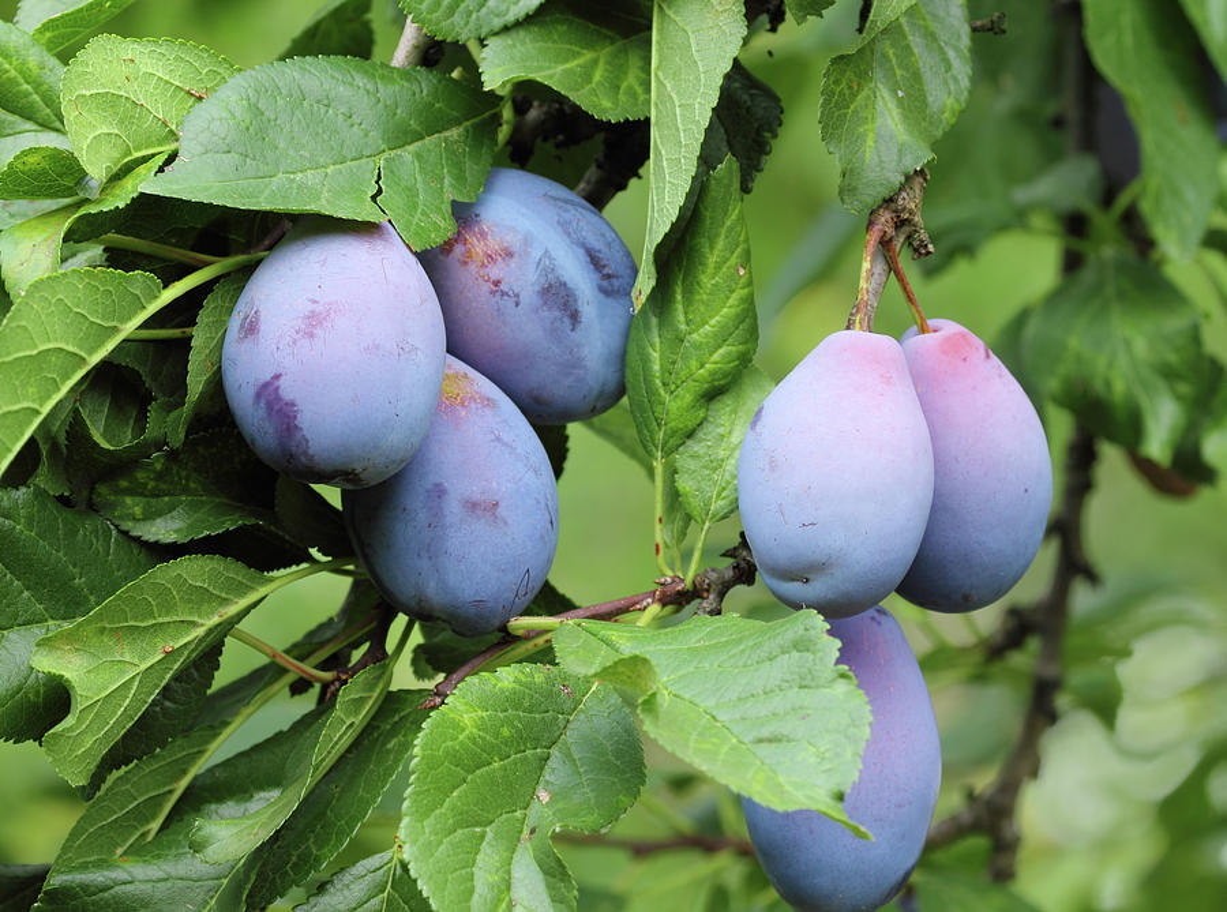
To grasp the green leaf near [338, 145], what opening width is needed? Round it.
3 cm
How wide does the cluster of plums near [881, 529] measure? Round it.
5 cm
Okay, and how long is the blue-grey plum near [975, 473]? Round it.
5 cm
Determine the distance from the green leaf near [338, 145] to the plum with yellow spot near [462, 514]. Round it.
7 cm
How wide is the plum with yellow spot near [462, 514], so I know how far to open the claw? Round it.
4 cm
